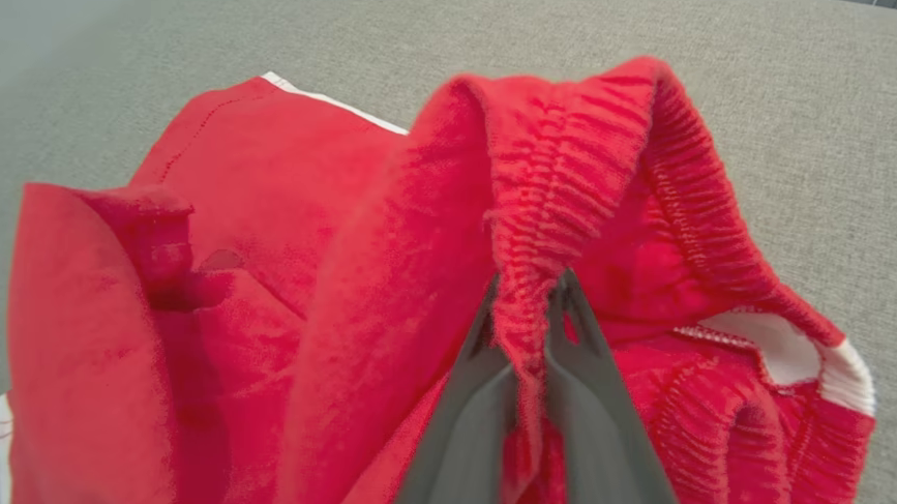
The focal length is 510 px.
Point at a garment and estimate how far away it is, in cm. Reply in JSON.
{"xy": [246, 294], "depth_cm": 17.9}
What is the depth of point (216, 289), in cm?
18.1
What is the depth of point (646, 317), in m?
0.139
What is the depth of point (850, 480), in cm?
12.7
